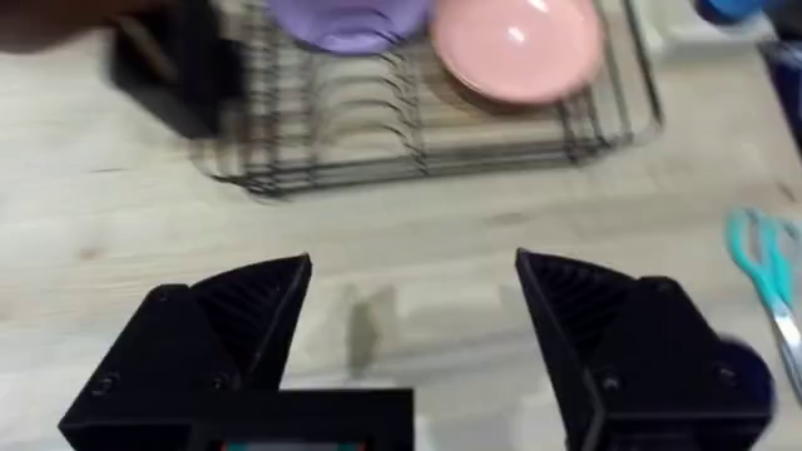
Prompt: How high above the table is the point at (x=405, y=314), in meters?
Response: 0.000 metres.

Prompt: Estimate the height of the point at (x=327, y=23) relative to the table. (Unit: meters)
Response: 0.029 metres.

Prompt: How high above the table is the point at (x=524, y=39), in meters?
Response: 0.025 metres.

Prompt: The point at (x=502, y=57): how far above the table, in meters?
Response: 0.024 metres.

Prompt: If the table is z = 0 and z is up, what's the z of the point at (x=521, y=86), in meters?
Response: 0.031 metres.

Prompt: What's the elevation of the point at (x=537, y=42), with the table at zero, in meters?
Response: 0.025 metres.

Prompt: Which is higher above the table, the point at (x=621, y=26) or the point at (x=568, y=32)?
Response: The point at (x=568, y=32).

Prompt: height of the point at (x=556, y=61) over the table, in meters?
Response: 0.027 metres.

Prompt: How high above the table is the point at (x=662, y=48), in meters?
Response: 0.028 metres.

